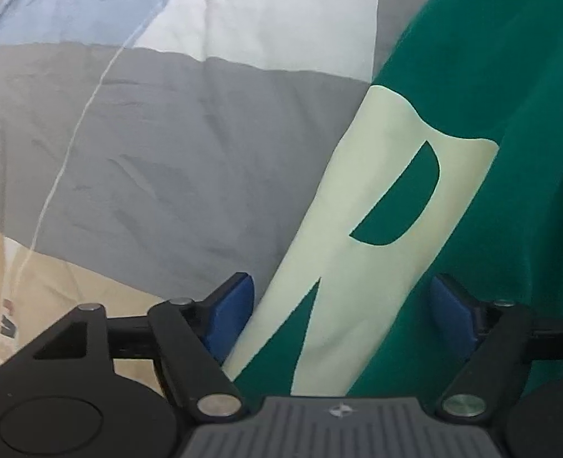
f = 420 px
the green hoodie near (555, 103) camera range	17 centimeters
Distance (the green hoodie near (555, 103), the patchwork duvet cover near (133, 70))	27 centimeters
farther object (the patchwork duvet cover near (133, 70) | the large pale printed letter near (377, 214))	The patchwork duvet cover
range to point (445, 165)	19 centimeters
